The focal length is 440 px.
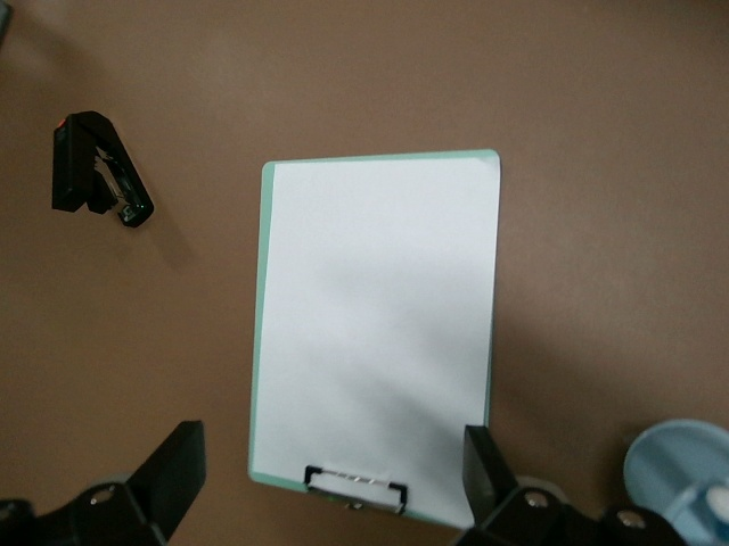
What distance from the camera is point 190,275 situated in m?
0.456

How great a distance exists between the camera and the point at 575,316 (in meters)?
0.330

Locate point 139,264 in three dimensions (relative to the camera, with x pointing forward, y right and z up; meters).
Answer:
(0.481, -0.250, 0.012)

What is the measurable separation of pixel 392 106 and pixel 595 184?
17.8 centimetres

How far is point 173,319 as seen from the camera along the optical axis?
46.2cm

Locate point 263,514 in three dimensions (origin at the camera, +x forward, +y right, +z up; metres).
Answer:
(0.419, -0.099, -0.230)

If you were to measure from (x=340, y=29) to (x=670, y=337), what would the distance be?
0.374 m

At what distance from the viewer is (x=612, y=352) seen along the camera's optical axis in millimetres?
321

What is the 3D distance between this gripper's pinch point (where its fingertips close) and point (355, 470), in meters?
0.247

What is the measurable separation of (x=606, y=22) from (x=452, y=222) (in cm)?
18.7

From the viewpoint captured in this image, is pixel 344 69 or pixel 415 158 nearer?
pixel 415 158

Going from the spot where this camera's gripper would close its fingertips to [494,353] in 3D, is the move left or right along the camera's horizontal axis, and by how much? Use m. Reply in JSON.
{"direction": "right", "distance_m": 0.112}

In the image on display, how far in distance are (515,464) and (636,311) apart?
0.148m

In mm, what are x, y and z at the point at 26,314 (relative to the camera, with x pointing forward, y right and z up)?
(542, -422, -49)

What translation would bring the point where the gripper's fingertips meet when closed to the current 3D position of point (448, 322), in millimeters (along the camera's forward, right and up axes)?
(198, 77, 21)

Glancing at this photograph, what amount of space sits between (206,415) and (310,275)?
18.4 cm

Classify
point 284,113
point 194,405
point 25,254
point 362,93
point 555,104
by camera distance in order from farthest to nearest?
point 25,254, point 194,405, point 284,113, point 362,93, point 555,104

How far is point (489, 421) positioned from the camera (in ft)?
1.151

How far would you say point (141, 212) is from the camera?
1.540 feet

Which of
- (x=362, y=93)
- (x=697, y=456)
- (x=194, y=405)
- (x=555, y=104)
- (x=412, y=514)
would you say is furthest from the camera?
(x=194, y=405)

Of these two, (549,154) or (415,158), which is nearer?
(549,154)

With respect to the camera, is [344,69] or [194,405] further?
[194,405]

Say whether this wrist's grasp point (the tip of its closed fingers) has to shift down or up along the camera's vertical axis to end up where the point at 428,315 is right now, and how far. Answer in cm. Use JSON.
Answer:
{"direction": "up", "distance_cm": 2.6}

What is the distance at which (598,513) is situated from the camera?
0.320 metres

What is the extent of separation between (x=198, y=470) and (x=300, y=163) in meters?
0.318

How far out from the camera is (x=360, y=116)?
15.57 inches

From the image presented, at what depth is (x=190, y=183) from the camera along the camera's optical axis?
0.459 m
